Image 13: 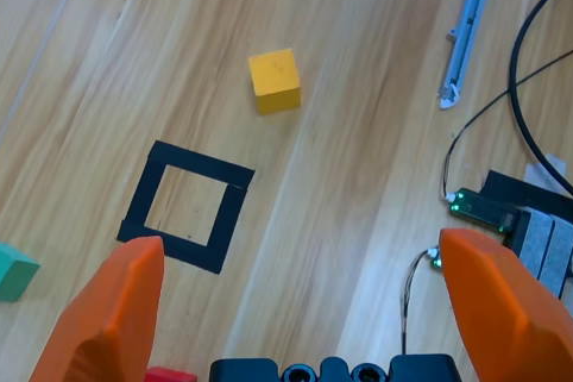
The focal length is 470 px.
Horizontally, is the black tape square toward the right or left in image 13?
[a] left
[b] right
a
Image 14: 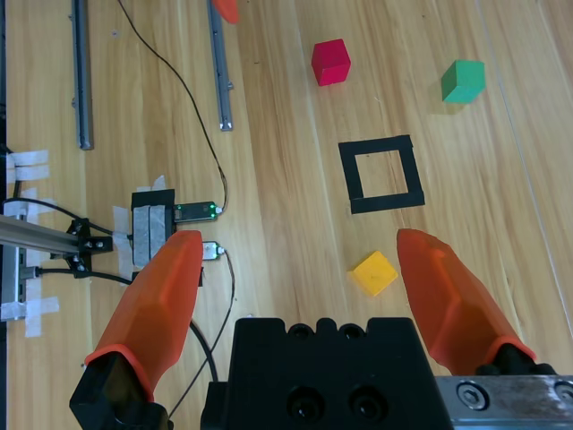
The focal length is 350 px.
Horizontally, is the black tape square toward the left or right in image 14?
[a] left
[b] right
b
